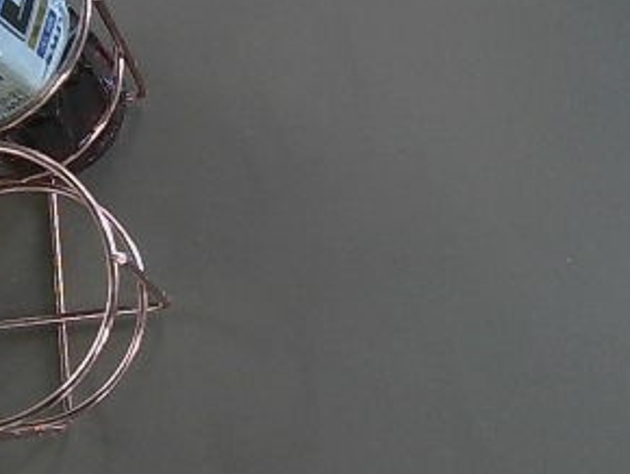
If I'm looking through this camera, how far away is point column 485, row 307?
about 41.0 cm
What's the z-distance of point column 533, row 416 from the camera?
about 40.3 cm
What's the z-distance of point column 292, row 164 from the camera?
about 41.8 cm
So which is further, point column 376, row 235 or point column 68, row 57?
point column 376, row 235
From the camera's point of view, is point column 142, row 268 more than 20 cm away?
yes
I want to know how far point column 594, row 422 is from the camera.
about 40.4 cm
